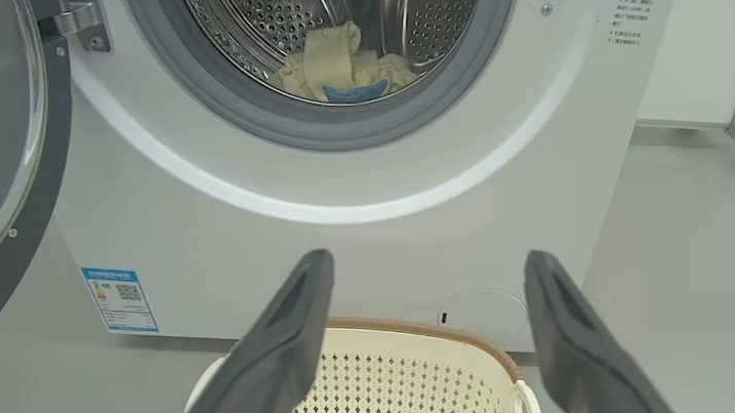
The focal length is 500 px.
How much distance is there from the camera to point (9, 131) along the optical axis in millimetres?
335

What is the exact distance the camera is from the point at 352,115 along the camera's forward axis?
1.621 feet

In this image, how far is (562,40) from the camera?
407mm

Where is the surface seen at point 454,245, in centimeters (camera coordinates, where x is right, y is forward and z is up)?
(9.4, 53.3, -4.3)

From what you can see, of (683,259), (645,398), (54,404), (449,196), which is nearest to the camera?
(645,398)

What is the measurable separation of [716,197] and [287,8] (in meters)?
0.931

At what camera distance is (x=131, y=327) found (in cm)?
66.6

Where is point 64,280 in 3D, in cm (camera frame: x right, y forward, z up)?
(-45.5, 80.4, -11.1)

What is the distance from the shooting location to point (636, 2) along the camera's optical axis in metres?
0.370

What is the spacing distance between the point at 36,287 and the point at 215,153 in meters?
0.467

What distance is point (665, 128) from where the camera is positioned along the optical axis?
4.060 ft

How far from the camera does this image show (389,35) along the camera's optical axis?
0.710 metres

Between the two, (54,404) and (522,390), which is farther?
(54,404)

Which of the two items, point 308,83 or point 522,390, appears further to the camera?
point 308,83

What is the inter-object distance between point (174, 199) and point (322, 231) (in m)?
0.152

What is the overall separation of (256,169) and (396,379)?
271mm

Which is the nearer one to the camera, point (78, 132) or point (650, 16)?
point (650, 16)

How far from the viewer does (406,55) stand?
27.05 inches

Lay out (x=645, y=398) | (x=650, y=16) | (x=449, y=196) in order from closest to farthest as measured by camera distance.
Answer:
(x=645, y=398) → (x=650, y=16) → (x=449, y=196)

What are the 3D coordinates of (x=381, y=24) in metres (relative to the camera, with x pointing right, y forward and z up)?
(0.021, 0.709, 0.260)

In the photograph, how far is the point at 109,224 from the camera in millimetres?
566

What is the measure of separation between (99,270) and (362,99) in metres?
0.360

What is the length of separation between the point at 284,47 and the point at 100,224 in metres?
0.289
